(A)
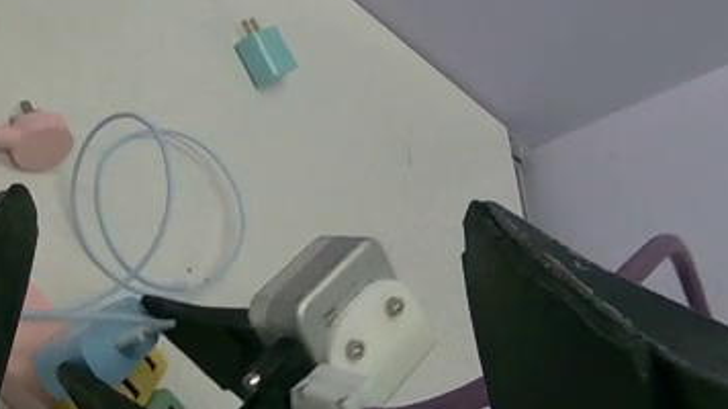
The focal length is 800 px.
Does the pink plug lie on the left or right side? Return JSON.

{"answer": "left"}

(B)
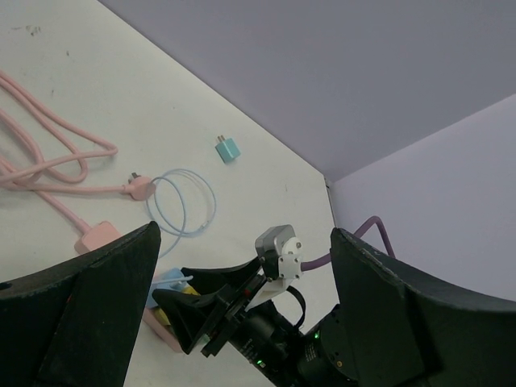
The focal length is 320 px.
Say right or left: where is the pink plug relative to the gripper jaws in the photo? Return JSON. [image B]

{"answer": "left"}

